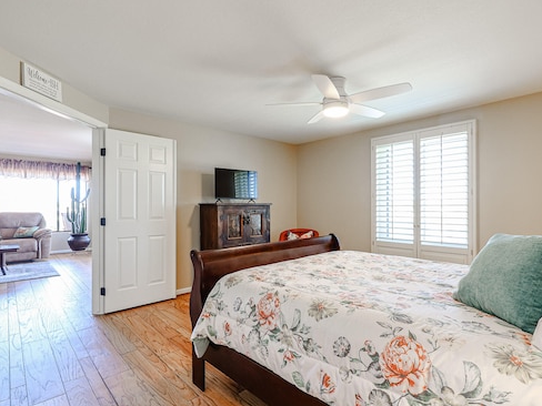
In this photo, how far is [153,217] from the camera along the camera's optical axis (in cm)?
385

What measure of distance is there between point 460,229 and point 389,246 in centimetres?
96

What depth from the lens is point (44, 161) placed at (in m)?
7.72

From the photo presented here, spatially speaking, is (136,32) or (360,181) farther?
(360,181)

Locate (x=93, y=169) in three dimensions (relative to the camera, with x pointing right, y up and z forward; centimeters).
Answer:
(-205, 39, 352)

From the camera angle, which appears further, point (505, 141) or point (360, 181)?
point (360, 181)

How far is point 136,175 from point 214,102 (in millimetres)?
1334

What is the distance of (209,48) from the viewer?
228 centimetres

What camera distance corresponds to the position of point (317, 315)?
1.37 metres

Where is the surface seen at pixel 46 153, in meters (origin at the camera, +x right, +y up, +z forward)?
(-5.36, 1.17, 7.29)

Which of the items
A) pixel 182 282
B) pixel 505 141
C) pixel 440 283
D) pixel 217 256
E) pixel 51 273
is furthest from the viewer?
pixel 51 273

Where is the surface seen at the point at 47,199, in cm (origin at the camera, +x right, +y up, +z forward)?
(-583, 9, 793)

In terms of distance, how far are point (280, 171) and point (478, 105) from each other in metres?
3.10

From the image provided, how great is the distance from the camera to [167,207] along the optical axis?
3963mm

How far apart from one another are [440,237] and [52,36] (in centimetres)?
433

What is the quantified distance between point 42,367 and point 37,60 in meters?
2.48

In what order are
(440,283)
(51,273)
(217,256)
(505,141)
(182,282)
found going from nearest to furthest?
(440,283) < (217,256) < (505,141) < (182,282) < (51,273)

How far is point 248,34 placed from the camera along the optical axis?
2.08 m

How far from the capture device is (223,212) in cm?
412

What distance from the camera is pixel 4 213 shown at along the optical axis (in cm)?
688

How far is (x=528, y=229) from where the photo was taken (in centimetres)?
307

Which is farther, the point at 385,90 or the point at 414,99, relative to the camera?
the point at 414,99

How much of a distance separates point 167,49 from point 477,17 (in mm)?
2163
